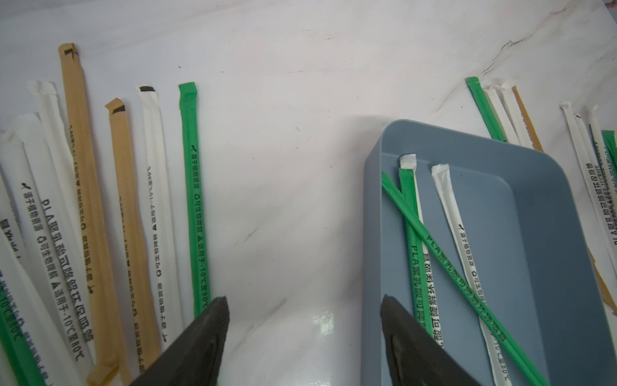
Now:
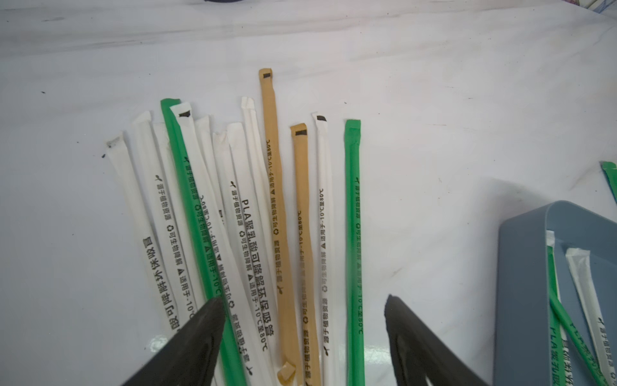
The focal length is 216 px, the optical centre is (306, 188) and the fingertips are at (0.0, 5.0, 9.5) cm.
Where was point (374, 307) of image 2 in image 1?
[228, 276]
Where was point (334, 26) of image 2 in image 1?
out of view
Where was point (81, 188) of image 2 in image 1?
out of view
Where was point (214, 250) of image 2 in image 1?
out of view
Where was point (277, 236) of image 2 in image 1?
[85, 231]
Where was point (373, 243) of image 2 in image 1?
[221, 210]
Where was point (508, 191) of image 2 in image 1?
[374, 125]
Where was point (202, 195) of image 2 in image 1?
out of view
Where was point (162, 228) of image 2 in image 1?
out of view
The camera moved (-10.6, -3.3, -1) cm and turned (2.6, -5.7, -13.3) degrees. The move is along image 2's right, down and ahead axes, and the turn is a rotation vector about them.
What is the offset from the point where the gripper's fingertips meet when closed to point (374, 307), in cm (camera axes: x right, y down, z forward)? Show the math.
Match in image 1: (228, 276)
Lens distortion: small
With the camera's turn undone = (228, 276) rotated by (-2.6, 5.7, 13.3) degrees = (232, 267)
Disparity in x = 232 - 374 = -142 px
Pixels from centre = 232 - 306 = -74 px
Depth = (focal length * move right - pixels from centre * move ahead) / disparity = (216 * (-10.6) - (-74) * (-1)) / (-142) = (-2289.6 - 74) / (-142) = -2363.6 / (-142) = 16.6 cm
Right of the camera ~ 5.3 cm
Down from the camera ~ 8.5 cm
From the fingertips = (right, down, depth) - fingertips = (5.3, 8.5, 16.6) - (0.0, 5.0, 9.5) = (5.3, 3.5, 7.1) cm
Between the fingers? no
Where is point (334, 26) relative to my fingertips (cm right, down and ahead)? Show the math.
Match in image 1: out of view, so can't triangulate
Depth ~ 24.0 cm
Right of the camera ~ 3.1 cm
Down from the camera ~ -16.9 cm
From the fingertips = (right, down, depth) - fingertips = (3.1, -16.9, 24.0) - (0.0, 5.0, 9.5) = (3.1, -21.9, 14.5) cm
Between the fingers? no
